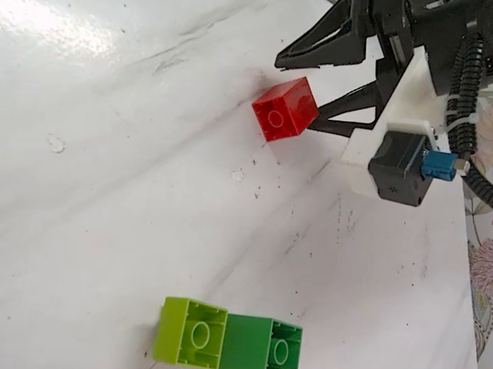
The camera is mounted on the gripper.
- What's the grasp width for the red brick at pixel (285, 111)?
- 49mm
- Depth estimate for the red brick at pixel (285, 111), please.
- 370mm
